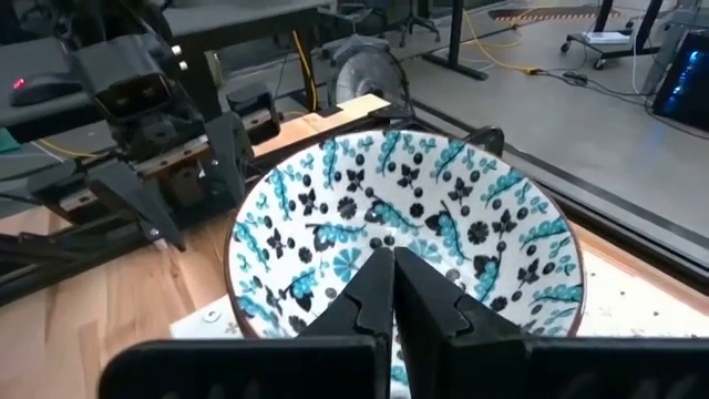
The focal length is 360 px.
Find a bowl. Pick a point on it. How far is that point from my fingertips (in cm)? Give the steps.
Where the fingertips would meet: pixel (396, 262), depth ≈ 10.9 cm
Bowl: pixel (378, 188), depth ≈ 17.7 cm
Forward = object depth - fingertip depth = 17.7 - 10.9 = 6.8 cm
Right of the fingertips ≈ -0.2 cm
Down from the fingertips ≈ -2.4 cm
Distance = √(forward² + right² + down²) = √(6.8² + (-0.2)² + (-2.4)²) = 7.2 cm
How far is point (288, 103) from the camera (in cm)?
272.9
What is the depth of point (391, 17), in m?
3.941
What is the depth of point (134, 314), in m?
0.369
